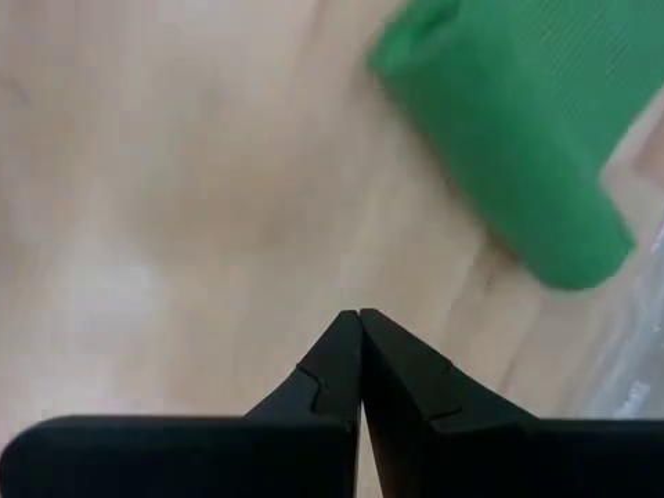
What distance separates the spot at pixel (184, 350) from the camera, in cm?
Approx. 13.8 cm.
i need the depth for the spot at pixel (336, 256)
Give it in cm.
Approx. 14.8 cm.
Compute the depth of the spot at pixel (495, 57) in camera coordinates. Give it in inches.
Approx. 4.8 in.
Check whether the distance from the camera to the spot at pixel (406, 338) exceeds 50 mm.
Yes.
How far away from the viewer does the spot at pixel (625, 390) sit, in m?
Approx. 0.228 m.
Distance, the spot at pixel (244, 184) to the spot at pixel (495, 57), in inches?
Approx. 3.1 in.
